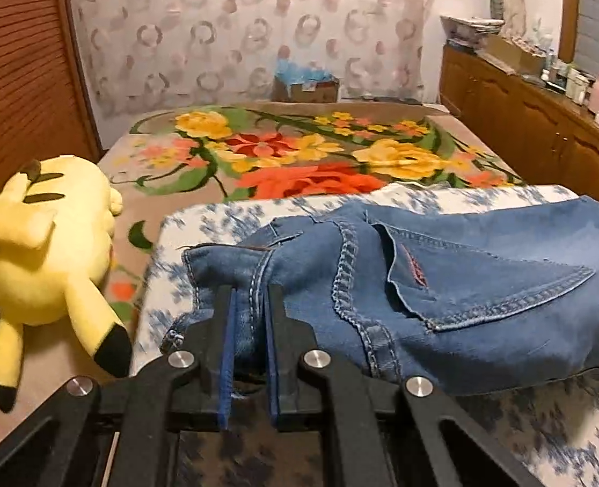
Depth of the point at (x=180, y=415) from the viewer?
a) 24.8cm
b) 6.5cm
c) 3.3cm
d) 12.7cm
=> b
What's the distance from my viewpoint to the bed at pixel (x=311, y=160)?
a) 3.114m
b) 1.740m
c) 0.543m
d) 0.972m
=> d
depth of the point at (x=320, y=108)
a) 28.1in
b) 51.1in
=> b
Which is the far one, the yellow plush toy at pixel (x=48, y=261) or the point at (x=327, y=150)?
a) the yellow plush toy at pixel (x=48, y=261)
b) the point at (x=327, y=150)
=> b
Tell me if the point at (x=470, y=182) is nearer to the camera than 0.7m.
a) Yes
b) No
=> b
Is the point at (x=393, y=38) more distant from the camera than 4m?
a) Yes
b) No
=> b
